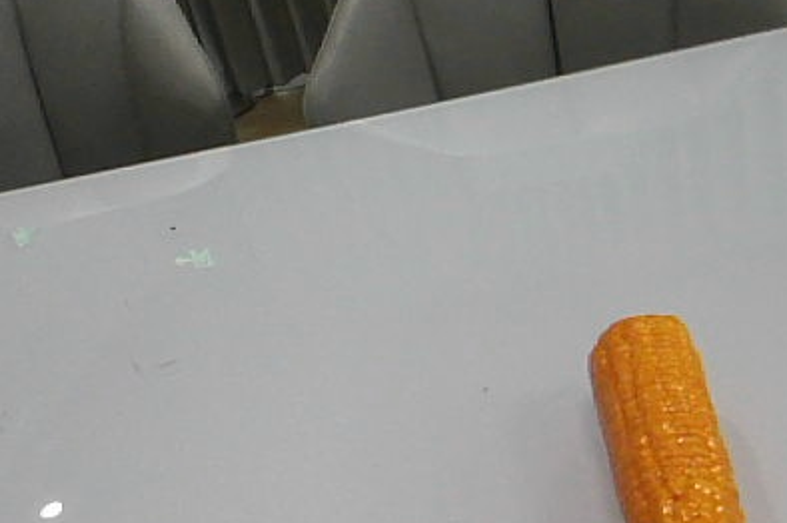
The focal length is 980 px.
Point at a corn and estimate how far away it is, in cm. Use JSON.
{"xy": [670, 456], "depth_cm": 32.4}
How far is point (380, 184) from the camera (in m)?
0.719
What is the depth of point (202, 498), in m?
0.435
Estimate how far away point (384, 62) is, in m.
0.946
